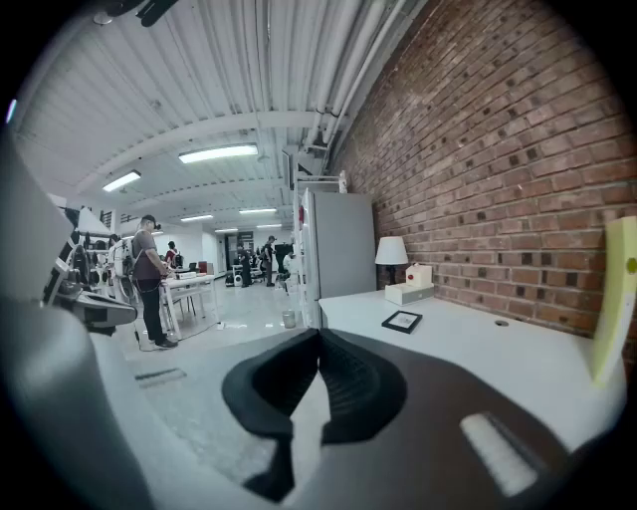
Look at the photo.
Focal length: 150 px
Give me the depth of the grey fridge at (344,244). Measure in m. Leave out the unit. Answer: 1.13
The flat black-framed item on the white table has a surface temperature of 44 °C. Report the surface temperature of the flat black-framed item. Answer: 44 °C
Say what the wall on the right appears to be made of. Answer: The wall appears to be made of reddish-brown bricks.
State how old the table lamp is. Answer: I can't tell the lamp's age from the photo.
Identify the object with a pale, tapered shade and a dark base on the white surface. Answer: It is a table lamp.
